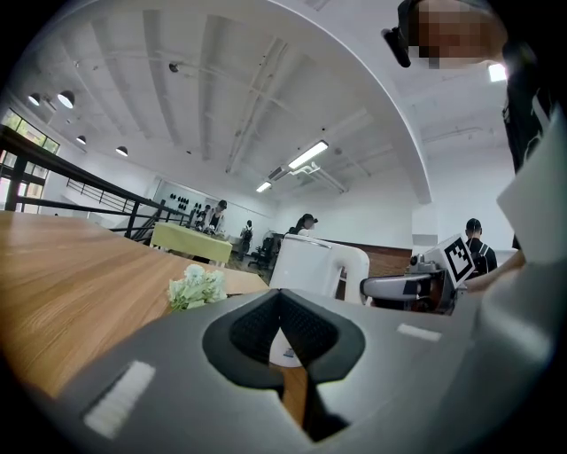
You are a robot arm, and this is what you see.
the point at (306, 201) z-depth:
17 feet
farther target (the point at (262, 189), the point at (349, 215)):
The point at (262, 189)
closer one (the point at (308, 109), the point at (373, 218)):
The point at (308, 109)
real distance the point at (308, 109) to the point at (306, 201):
11 feet
